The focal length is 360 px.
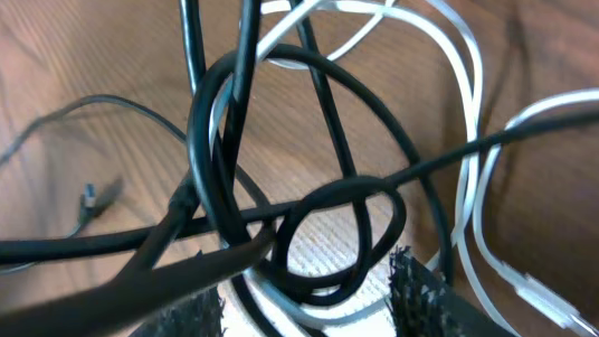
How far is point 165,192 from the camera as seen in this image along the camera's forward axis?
22.6 centimetres

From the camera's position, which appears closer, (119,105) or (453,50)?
(453,50)

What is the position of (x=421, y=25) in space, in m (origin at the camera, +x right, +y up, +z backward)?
(0.058, 0.068, -0.172)

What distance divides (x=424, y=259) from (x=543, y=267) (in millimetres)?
41

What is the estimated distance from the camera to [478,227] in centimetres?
14.4

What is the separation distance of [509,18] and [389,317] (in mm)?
144

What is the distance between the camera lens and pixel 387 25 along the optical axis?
0.18 meters

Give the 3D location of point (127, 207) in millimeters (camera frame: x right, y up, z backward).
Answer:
(-114, -26, -239)

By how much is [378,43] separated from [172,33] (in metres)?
0.16

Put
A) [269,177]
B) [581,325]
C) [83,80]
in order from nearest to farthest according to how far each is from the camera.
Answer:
[581,325] → [269,177] → [83,80]

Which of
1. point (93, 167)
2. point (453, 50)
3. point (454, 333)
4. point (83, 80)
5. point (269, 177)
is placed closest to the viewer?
point (454, 333)

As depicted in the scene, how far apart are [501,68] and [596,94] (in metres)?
0.03

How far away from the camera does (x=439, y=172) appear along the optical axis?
155mm

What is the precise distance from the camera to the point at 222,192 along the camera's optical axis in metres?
0.08

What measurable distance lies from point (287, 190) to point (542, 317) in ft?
0.38

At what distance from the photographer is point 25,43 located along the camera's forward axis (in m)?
0.37

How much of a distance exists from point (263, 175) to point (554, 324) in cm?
13.7

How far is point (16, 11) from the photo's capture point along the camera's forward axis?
401mm

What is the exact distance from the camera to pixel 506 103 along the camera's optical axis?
5.88 inches

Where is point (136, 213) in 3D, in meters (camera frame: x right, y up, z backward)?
(-0.106, -0.029, -0.234)

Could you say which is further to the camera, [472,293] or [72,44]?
[72,44]

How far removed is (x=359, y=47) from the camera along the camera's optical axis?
0.612 ft

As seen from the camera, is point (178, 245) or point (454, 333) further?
point (178, 245)
